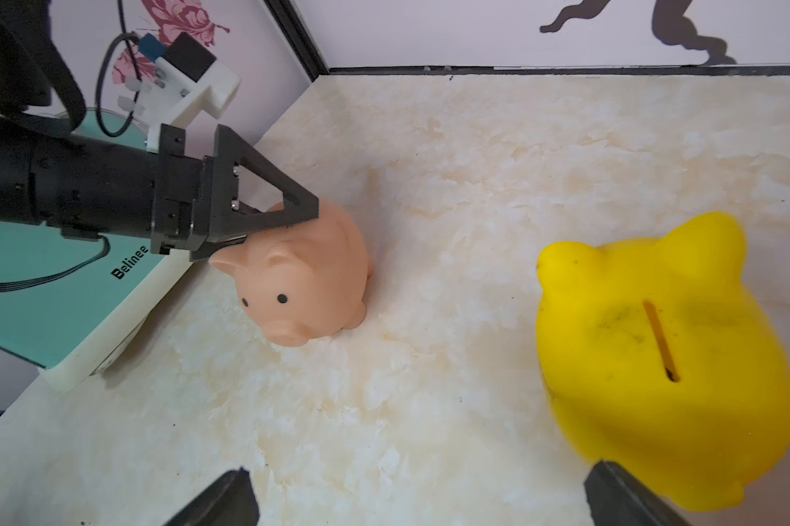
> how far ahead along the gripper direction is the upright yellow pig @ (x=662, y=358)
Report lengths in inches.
1.9 inches.
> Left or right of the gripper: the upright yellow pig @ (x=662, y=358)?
Right.
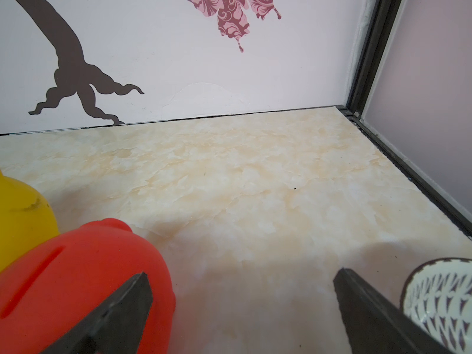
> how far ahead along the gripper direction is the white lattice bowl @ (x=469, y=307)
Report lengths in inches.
0.5 inches.
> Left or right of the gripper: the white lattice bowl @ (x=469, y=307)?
Right.
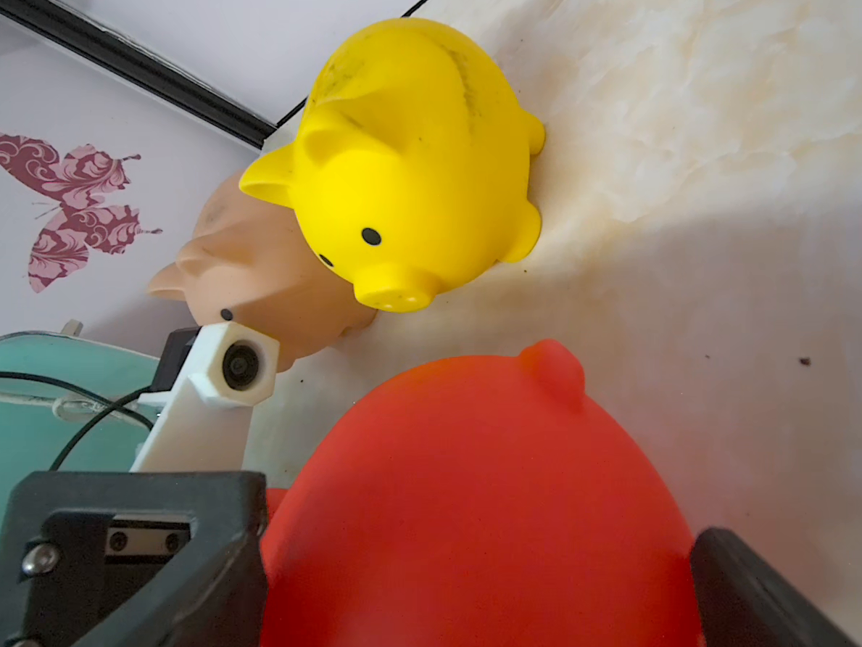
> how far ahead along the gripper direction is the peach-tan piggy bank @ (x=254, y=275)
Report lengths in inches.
6.6 inches.
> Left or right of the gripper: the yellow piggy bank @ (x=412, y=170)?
Left.
